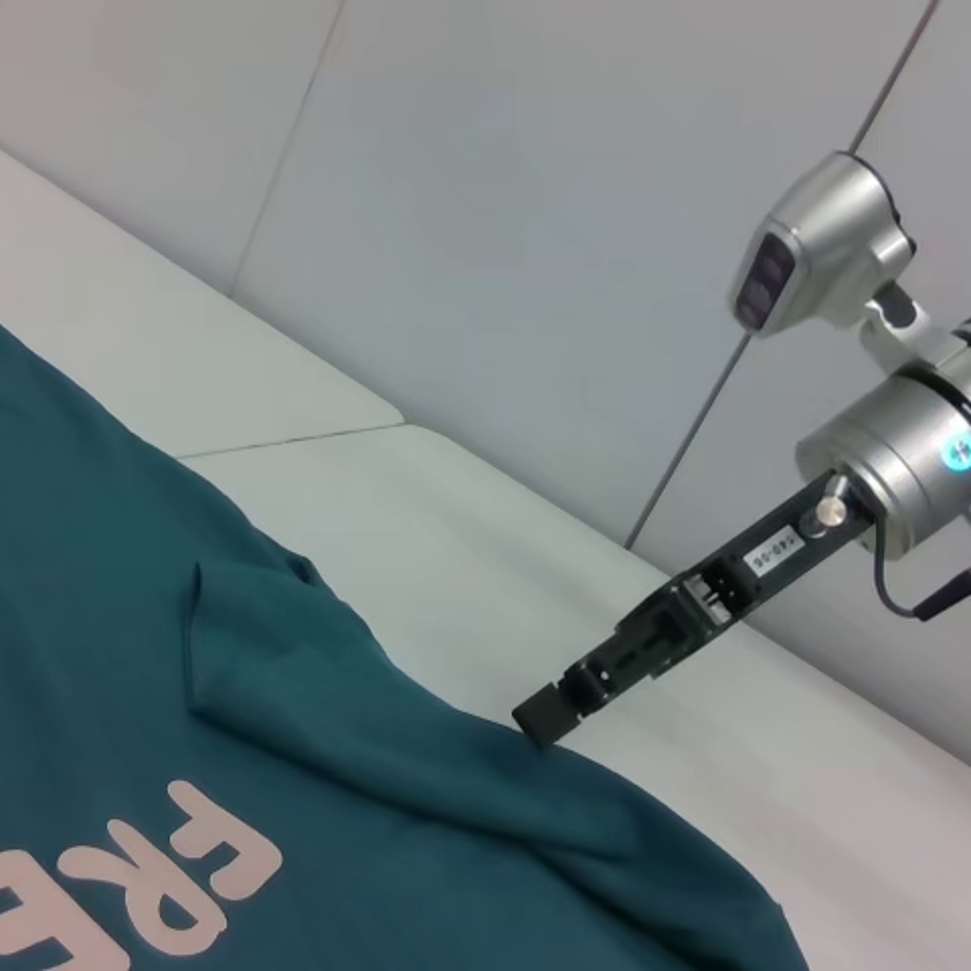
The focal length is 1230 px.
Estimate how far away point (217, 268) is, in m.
1.014
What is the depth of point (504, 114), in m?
0.870
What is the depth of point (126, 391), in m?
0.723
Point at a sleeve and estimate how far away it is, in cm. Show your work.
Position in the image: (290, 672)
Endpoints: (193, 613), (779, 909)
Size in pixels = sqrt((779 - 193)^2 + (909 - 613)^2) = 657 px
Real size ≈ 25.6 cm
Depth = focal length * real size / size in pixels = 1230 * 25.6 / 657 = 47.9 cm
